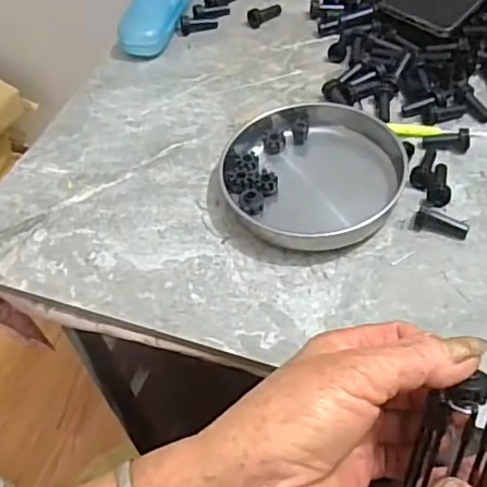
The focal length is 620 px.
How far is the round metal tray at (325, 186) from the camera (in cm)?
48.3
